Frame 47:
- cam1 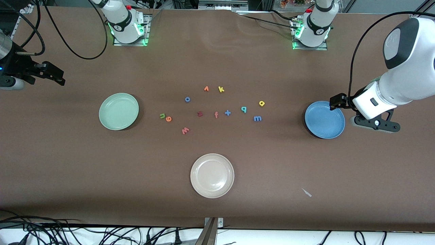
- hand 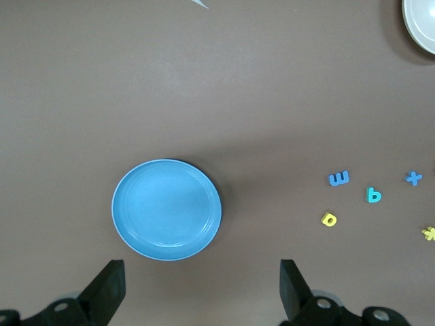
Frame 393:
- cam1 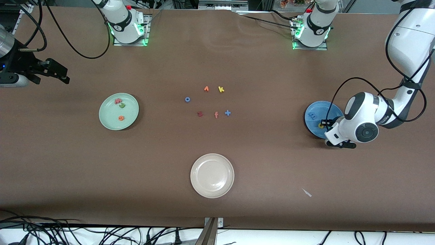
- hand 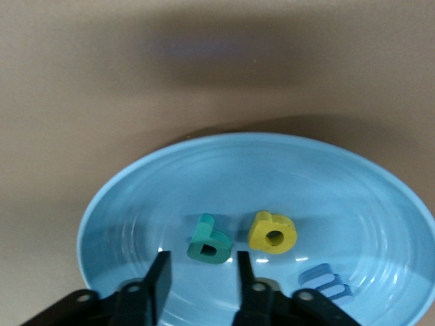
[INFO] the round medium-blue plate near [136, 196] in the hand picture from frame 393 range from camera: 0.14 m
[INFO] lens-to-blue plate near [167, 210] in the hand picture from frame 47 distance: 0.50 m
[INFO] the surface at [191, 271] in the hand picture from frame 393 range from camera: 0.18 m
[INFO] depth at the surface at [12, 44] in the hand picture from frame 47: 0.43 m
